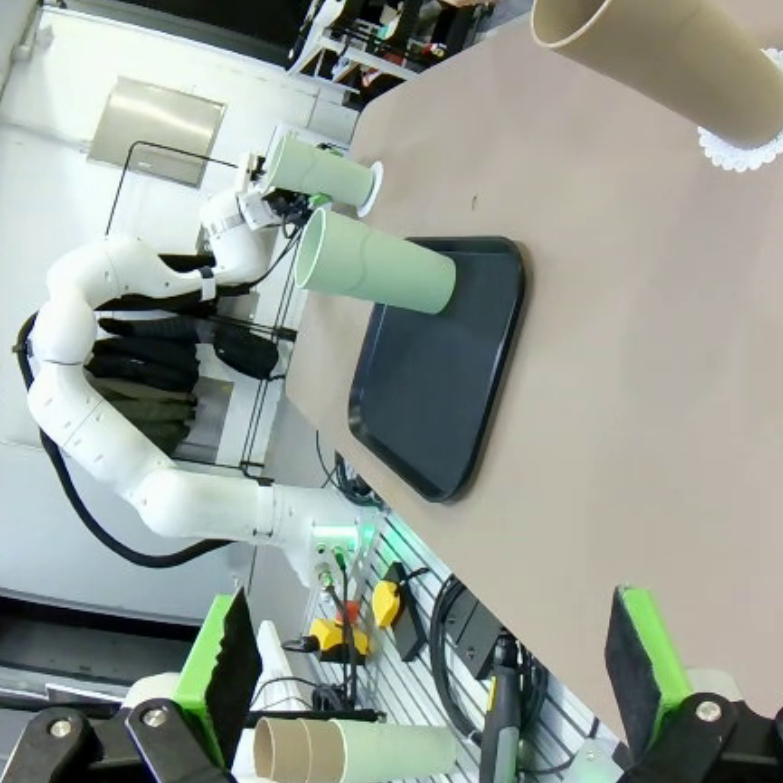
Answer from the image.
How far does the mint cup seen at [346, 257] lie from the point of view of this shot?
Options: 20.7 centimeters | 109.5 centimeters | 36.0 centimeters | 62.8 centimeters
62.8 centimeters
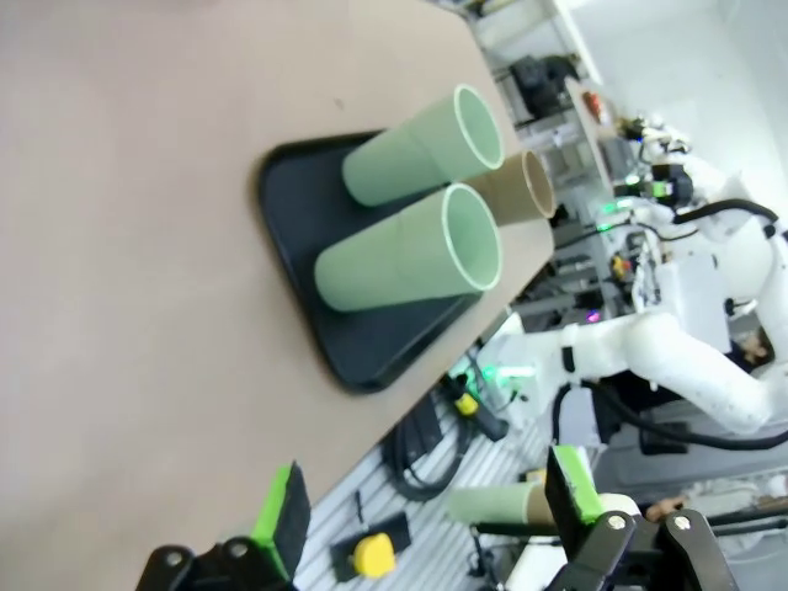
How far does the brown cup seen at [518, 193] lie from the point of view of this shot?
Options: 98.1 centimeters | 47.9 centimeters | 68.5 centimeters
47.9 centimeters
